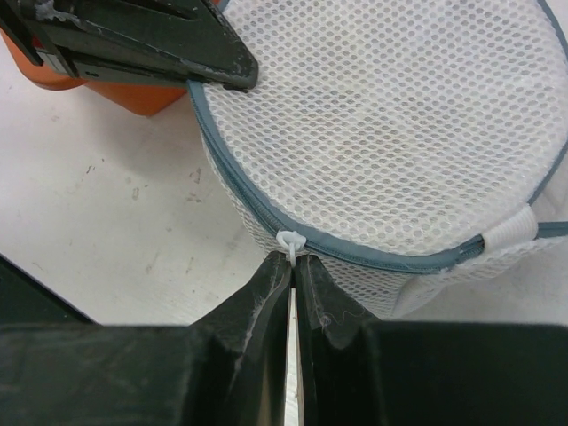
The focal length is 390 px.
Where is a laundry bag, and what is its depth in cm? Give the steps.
Location: (416, 155)
Edge pixels: (235, 202), (563, 35)
Size in the image = √((563 − 235)² + (202 − 35)²) = 368 px
Actual size ≈ 15.6 cm
Depth = focal length × actual size ÷ size in the image = 390 × 15.6 ÷ 368 = 16.5 cm
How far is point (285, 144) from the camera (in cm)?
16.4
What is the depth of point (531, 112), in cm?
15.7
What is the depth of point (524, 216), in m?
0.14
